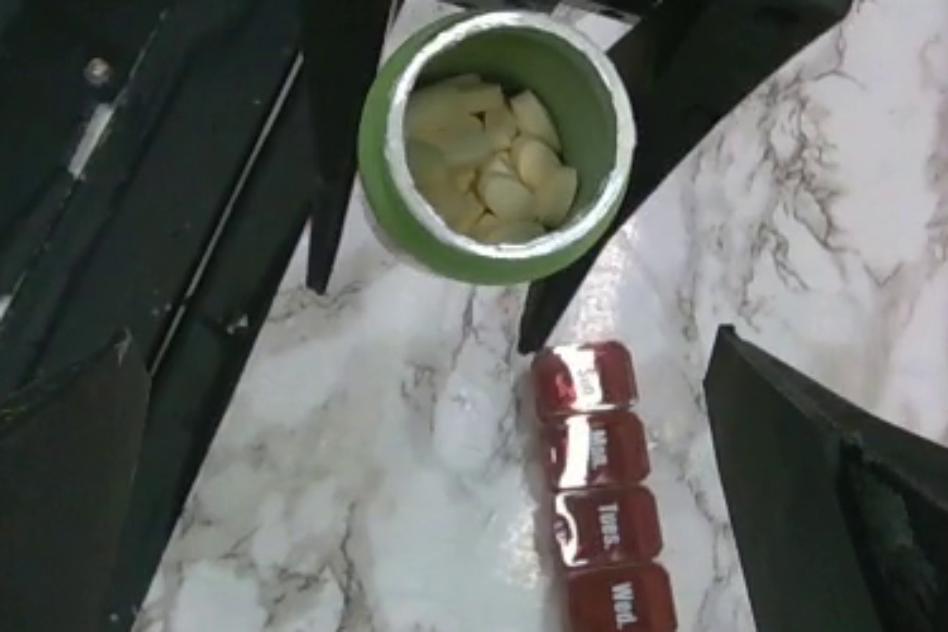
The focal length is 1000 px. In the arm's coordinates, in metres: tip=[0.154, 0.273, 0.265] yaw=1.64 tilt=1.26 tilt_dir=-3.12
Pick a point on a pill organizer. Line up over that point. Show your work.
Pill organizer: pixel (613, 600)
Going straight down, the gripper lands at: (358, 541)
Error right in the image ≈ 0.093 m
Error up in the image ≈ -0.023 m
Image right, in the arm's axes = (cos(yaw), sin(yaw)) = (cos(1.64), sin(1.64)) = (-0.069, 0.998)
Image up, in the arm's axes = (-sin(yaw), cos(yaw)) = (-0.998, -0.069)
Move = error right · image right + error up · image up = 0.093 · (-0.069, 0.998) + (-0.023) · (-0.998, -0.069) = (0.017, 0.094) m
New position = tip + move = (0.154, 0.273) + (0.017, 0.094) = (0.171, 0.367) m
Distance to move = √(0.017² + 0.094²) = 0.096 m
Already lined up (within 0.02 m)? 0.096 ≥ 0.02, so no
